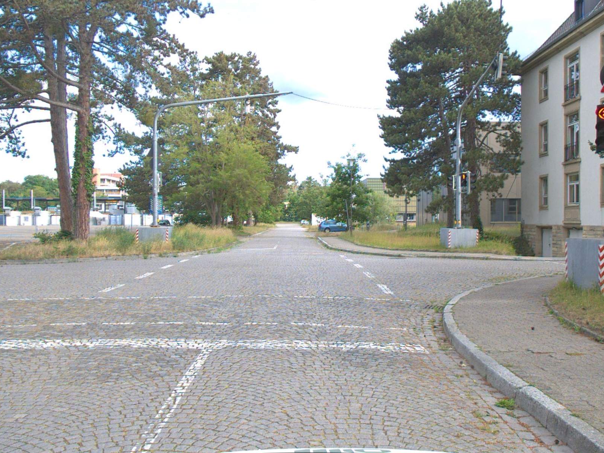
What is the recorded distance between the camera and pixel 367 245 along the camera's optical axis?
33.3 m

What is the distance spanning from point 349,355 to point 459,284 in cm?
819

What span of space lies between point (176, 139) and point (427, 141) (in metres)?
25.5

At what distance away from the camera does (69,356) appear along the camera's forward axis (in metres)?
7.09

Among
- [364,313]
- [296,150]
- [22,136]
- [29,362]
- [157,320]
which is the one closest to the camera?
[29,362]

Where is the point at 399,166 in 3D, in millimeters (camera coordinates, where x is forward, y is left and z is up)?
(42719, -6866, 4037)

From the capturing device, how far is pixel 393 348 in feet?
24.9

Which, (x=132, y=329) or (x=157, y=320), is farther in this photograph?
(x=157, y=320)

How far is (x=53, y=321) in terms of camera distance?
9315 millimetres

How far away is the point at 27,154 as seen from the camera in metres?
32.8

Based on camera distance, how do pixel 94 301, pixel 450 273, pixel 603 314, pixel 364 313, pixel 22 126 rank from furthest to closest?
pixel 22 126 → pixel 450 273 → pixel 94 301 → pixel 364 313 → pixel 603 314

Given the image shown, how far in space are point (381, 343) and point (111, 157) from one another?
29.4 meters

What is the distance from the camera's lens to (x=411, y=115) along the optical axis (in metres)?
41.1

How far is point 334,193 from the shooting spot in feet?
173

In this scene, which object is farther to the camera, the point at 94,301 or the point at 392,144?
the point at 392,144

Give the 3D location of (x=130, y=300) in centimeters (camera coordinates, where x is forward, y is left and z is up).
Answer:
(1174, 328, -135)

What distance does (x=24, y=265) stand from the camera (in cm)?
2175

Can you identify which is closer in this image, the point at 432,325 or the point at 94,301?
the point at 432,325

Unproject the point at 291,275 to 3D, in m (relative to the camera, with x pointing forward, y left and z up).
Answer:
(16.30, 0.27, -1.24)

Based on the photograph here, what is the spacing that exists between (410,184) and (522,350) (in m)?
36.0

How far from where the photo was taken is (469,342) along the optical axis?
7493 millimetres

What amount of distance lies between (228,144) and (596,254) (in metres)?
48.4

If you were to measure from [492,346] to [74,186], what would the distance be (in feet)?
78.6
